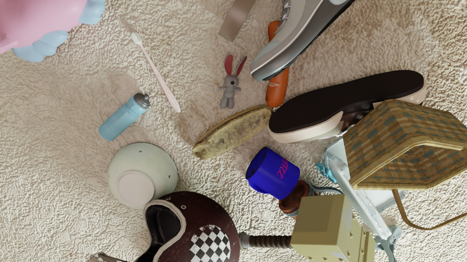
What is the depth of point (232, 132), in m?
0.670
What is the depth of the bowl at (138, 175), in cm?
72.3
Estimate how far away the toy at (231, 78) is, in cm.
66.4
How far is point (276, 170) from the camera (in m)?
0.670
